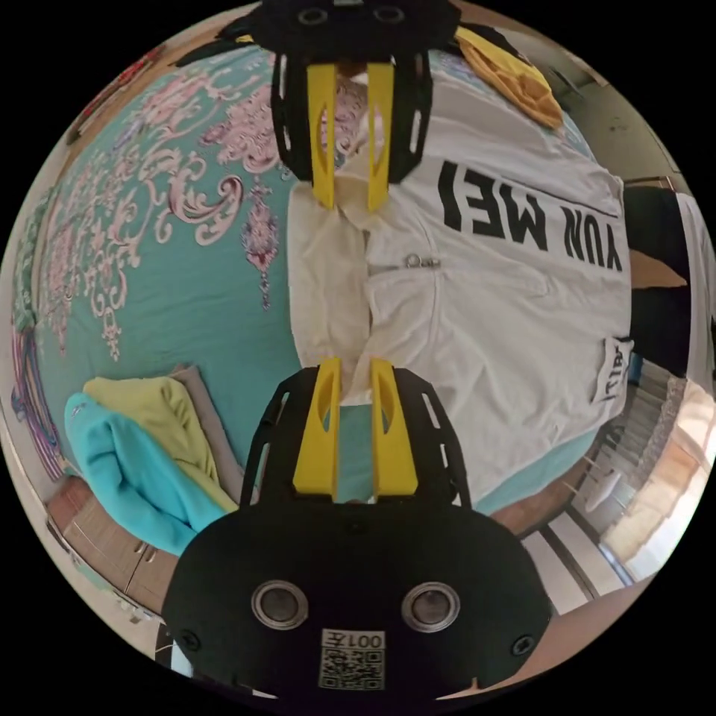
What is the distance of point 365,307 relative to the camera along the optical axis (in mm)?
225

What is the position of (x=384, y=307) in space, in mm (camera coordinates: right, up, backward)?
(26, 62, -227)

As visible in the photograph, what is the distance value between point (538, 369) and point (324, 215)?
383mm

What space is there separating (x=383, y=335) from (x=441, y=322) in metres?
0.074

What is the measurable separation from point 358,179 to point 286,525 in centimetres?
28.5

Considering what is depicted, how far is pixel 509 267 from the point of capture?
0.232 meters

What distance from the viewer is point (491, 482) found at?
1.084ft

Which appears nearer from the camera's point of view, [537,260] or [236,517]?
[236,517]

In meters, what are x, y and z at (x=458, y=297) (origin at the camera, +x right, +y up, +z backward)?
(0.119, 0.081, -0.235)

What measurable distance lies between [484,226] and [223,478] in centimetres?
50.9

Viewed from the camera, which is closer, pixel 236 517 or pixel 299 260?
pixel 236 517

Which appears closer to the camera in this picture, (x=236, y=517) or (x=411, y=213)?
(x=236, y=517)

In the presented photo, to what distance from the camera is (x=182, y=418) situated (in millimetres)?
193

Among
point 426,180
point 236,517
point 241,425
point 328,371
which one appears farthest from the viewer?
point 241,425

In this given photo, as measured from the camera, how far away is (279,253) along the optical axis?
21.2cm

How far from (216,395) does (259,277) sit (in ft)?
0.560

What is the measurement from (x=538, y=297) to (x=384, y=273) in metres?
0.248

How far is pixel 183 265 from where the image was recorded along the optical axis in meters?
0.201

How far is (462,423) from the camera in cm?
27.8

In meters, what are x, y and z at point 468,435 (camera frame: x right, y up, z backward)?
(0.163, -0.108, -0.286)

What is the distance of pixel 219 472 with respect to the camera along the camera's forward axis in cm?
24.2

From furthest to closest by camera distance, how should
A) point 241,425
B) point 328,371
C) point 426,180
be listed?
point 241,425, point 426,180, point 328,371

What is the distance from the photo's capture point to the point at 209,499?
0.186m
